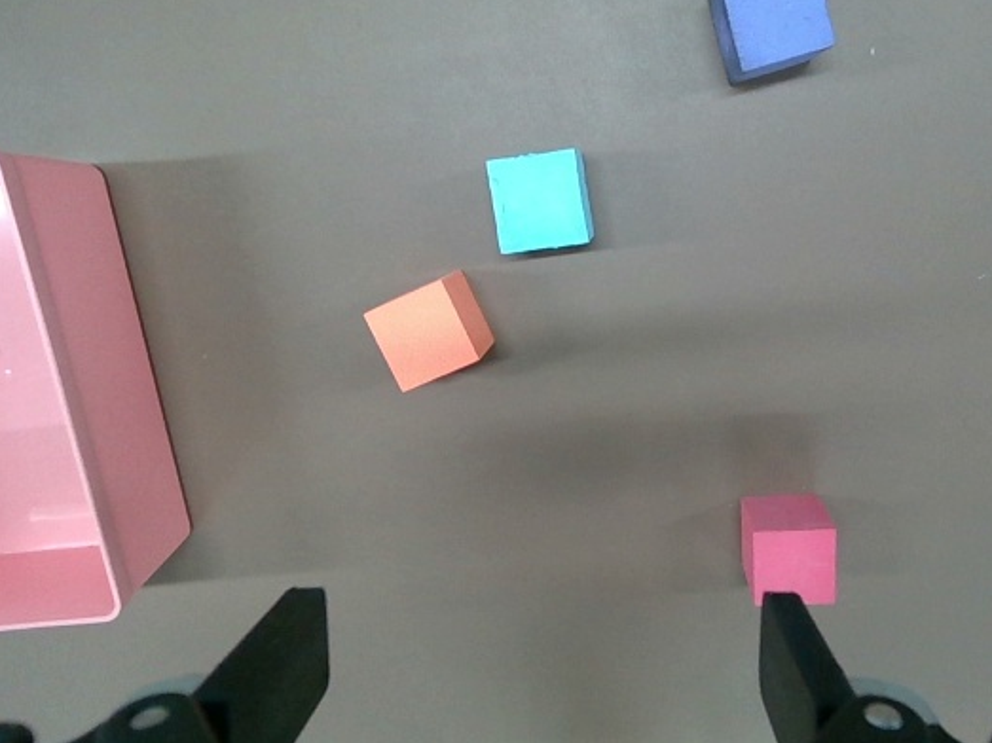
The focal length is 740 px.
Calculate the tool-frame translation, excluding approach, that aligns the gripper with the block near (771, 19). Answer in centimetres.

Right by 11.6 cm / up by 22.4 cm

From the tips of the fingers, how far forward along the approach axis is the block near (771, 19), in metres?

Approx. 0.296 m

